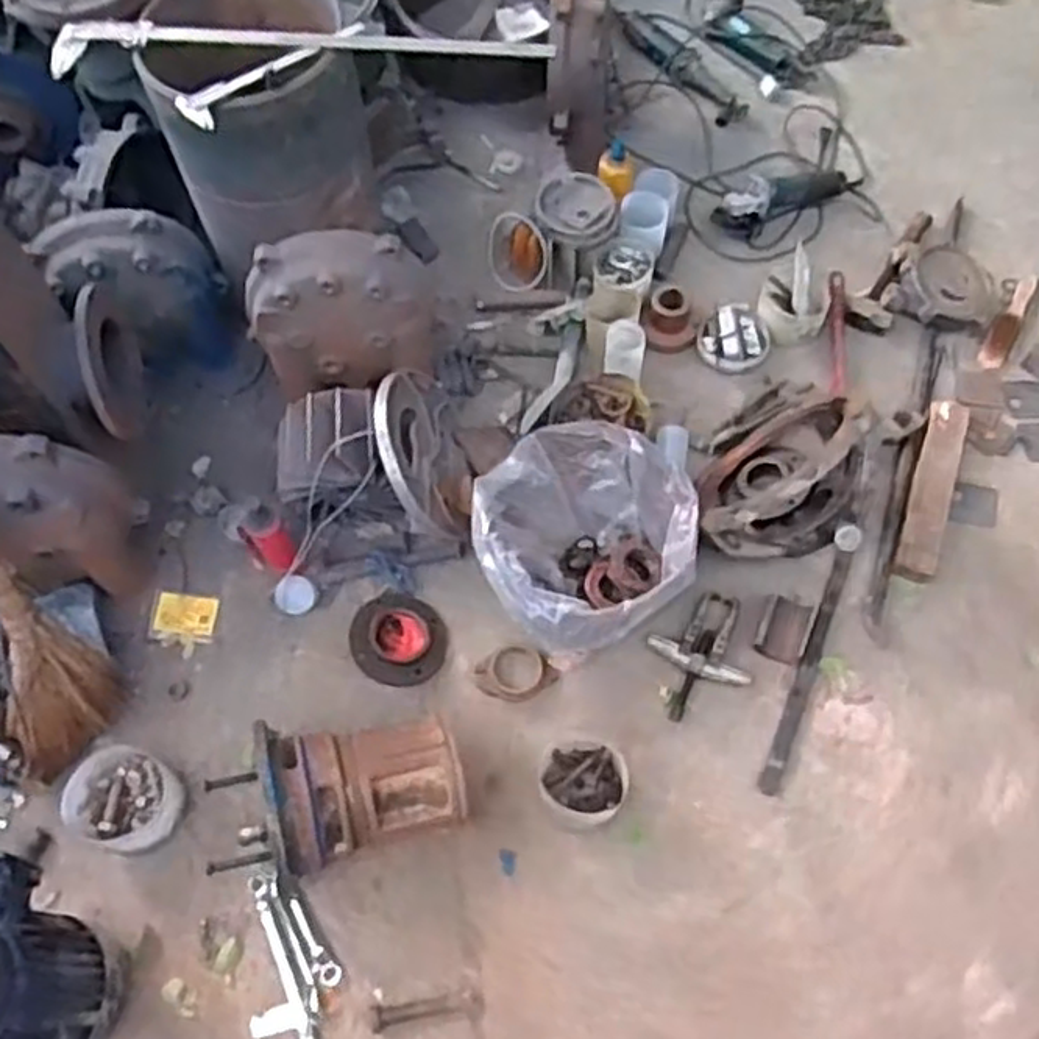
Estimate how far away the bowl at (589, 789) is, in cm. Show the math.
Endpoints: (538, 783), (630, 783)
Physical span ≈ 13.6 cm
Span in the image = 630 − 538 = 92 px
Focal length ≈ 980 px
Distance = focal length × physical span ÷ span in the image = 980 × 13.6 ÷ 92 = 144.9 cm
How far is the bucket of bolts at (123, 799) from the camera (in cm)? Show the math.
Endpoints: (59, 799), (187, 799)
Physical span ≈ 19.3 cm
Span in the image = 187 − 59 = 128 px
Distance = focal length × physical span ÷ span in the image = 980 × 19.3 ÷ 128 = 147.8 cm
